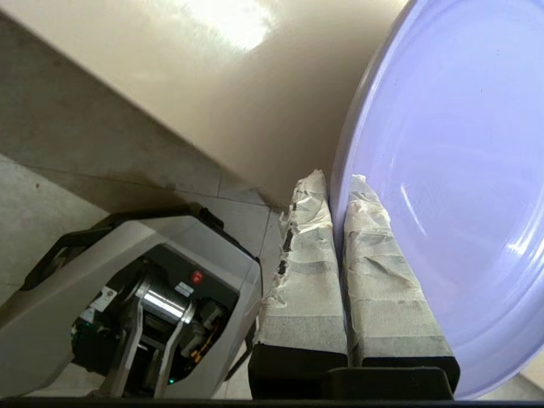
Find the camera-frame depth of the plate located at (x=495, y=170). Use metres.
Around 0.169 metres
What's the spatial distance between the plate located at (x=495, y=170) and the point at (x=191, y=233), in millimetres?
Around 791 millimetres
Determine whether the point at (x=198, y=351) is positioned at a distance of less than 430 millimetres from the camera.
No
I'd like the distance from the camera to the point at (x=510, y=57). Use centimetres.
Around 15.5 centimetres
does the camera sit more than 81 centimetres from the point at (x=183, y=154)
Yes
